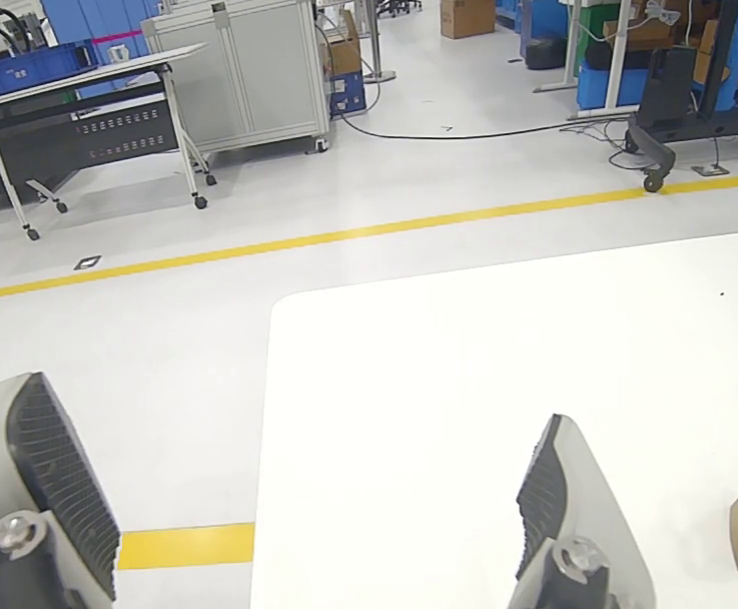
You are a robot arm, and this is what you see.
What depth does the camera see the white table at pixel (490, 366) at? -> 41.0 centimeters
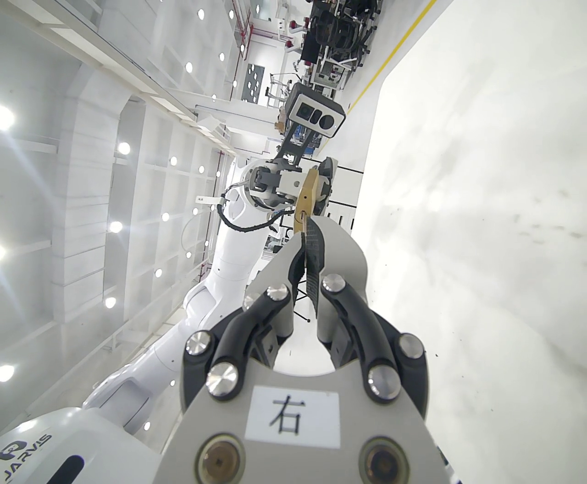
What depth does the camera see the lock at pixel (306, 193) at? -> 15.8 centimeters
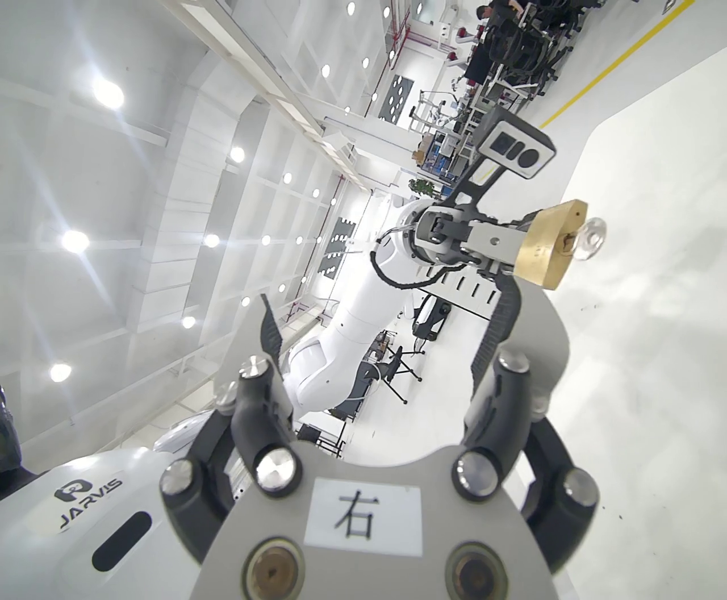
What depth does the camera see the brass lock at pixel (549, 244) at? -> 14.1 centimeters
